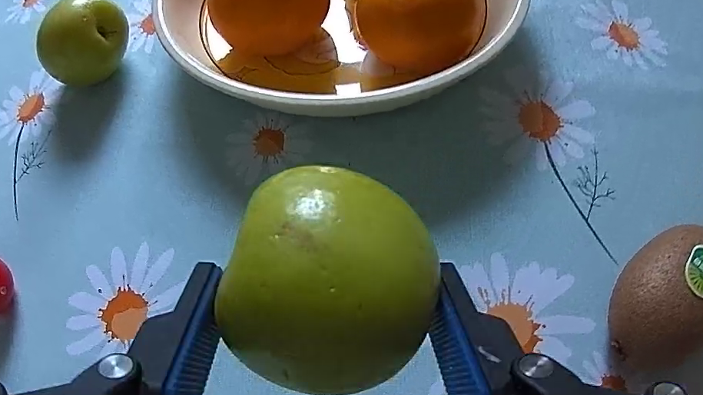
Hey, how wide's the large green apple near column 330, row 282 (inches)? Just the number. 1.7
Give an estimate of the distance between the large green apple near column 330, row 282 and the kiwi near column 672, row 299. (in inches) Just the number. 5.1
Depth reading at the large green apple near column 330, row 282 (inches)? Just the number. 3.4
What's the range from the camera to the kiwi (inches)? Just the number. 4.9
